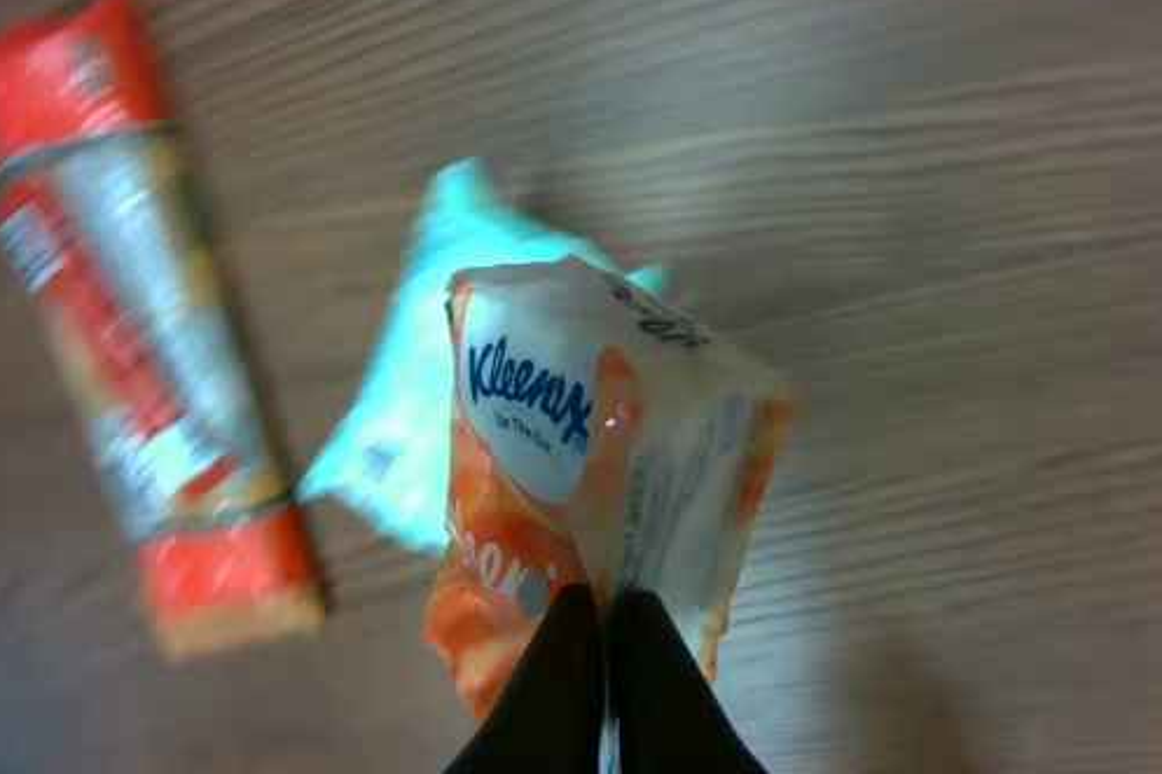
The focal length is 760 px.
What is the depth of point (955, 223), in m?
0.324
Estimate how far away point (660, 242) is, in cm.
33.9
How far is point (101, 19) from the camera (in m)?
0.326
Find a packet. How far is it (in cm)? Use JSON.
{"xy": [97, 225], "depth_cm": 33.2}
